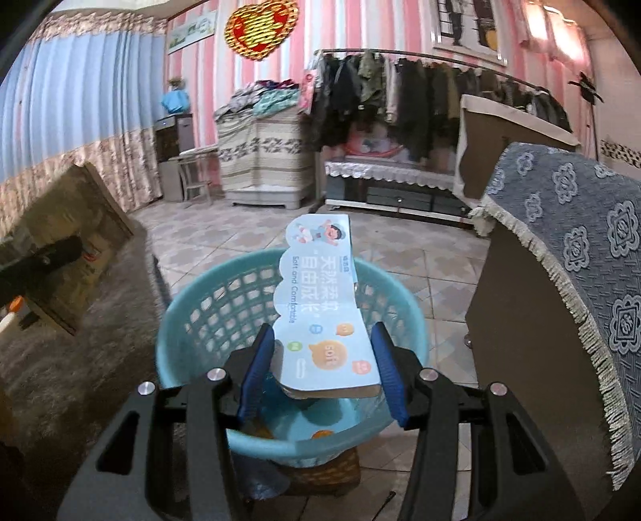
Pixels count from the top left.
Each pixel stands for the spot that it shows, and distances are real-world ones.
The distance from point (149, 193) to point (409, 171) is 277 centimeters.
The distance between the lens and point (316, 342) is 12 centimeters.
Between point (149, 193) and point (474, 118), the more distant from the lens is point (149, 193).
Point (409, 171) appears at a camera distance of 164 centimeters.
